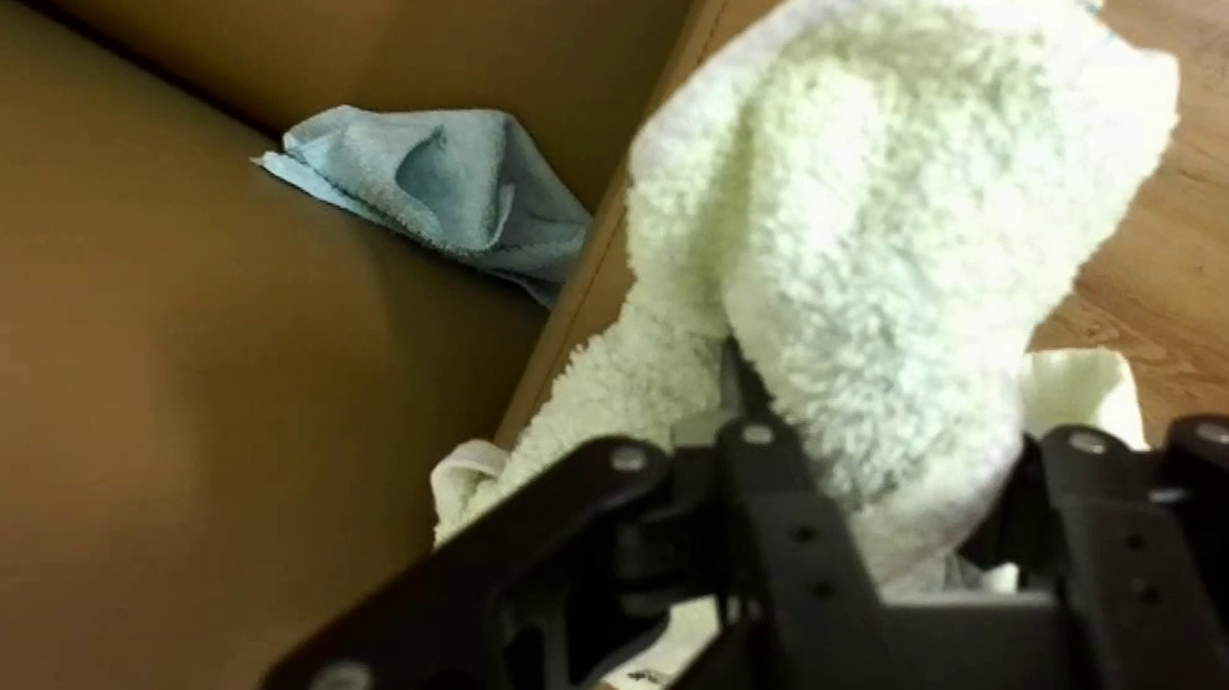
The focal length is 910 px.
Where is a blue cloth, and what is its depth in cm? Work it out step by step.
Pixel: (443, 175)
Opposite edges: (404, 234), (462, 111)
Apparent size = √((462 - 404)² + (234 - 111)²) = 136 px
True size ≈ 8.3 cm
Distance = focal length × true size / apparent size = 910 × 8.3 / 136 = 55.5 cm
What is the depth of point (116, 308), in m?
0.366
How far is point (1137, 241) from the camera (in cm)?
96.2
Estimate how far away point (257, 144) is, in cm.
59.6
